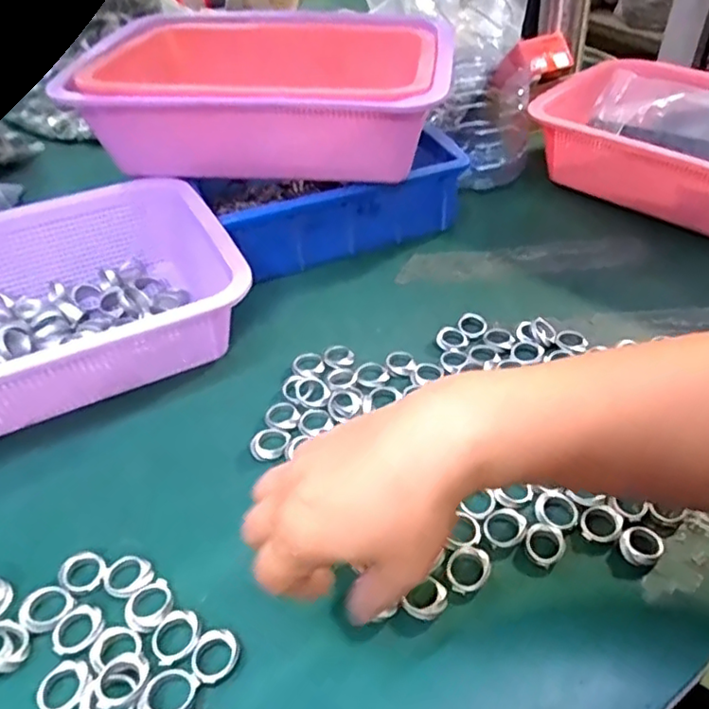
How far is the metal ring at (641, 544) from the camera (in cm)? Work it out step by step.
Edges: (618, 546), (664, 546)
Physical size ≈ 2.6 cm
Size in the image = 664 - 618 = 46 px
Focal length ≈ 620 px
Depth = focal length · physical size / size in the image = 620 · 2.6 / 46 = 35.0 cm
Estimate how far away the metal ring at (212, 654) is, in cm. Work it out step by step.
Edges: (214, 629), (214, 685)
Physical size ≈ 2.7 cm
Size in the image = 685 - 629 = 56 px
Depth = focal length · physical size / size in the image = 620 · 2.7 / 56 = 29.9 cm
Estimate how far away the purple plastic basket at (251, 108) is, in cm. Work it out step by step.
Edges: (48, 83), (446, 96)
Physical size ≈ 35.0 cm
Size in the image = √((446 - 48)² + (96 - 83)²) = 398 px
Depth = focal length · physical size / size in the image = 620 · 35.0 / 398 = 54.5 cm
